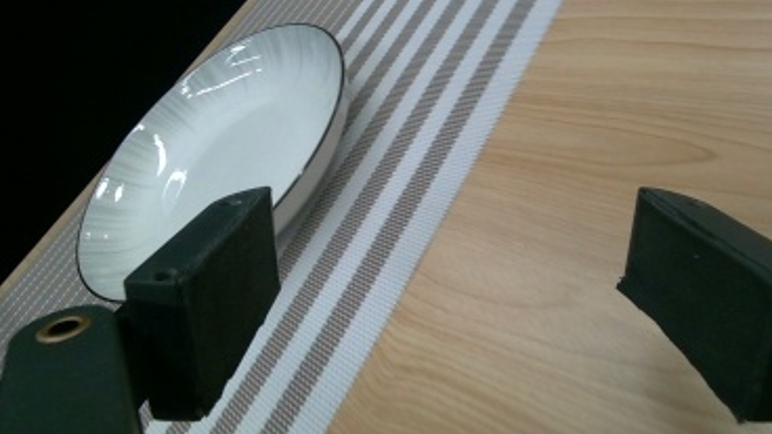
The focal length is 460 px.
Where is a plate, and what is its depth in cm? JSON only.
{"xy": [240, 131], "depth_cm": 29.2}
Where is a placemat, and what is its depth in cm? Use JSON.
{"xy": [435, 5], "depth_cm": 27.4}
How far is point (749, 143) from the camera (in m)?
0.146
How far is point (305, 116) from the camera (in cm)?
27.0
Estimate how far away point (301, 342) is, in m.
0.182
